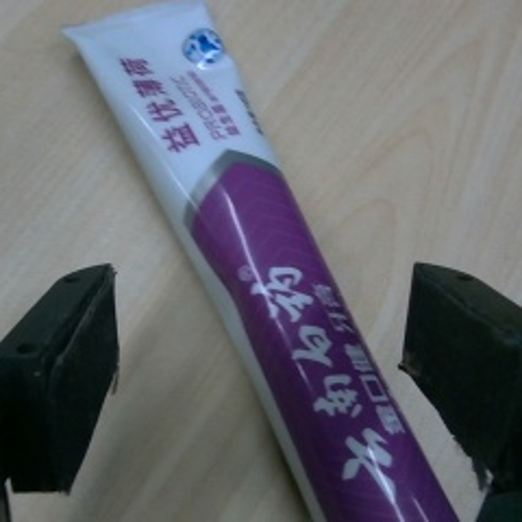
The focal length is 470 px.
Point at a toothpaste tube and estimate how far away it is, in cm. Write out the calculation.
Position in the image: (159, 64)
Endpoints: (211, 299), (313, 246)
Span in pixels = sqrt((313 - 211)^2 + (299 - 246)^2) = 115 px
Physical span ≈ 3.0 cm
Distance from the camera = focal length * physical span / span in pixels = 470 * 3.0 / 115 = 12.3 cm
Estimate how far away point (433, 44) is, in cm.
16.9
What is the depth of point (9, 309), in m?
0.126
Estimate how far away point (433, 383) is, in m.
0.087
